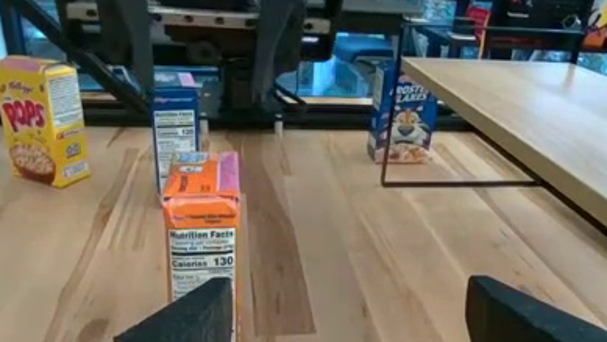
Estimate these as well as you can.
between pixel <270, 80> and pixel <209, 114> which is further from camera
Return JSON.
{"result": "pixel <209, 114>"}

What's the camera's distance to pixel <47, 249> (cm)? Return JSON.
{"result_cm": 42.8}

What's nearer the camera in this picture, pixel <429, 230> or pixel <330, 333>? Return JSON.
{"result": "pixel <330, 333>"}

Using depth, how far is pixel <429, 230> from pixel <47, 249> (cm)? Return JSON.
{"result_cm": 35.3}

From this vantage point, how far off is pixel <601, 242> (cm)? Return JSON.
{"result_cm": 49.9}

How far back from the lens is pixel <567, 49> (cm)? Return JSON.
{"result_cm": 235.1}

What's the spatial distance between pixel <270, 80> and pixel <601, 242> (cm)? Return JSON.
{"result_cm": 38.9}

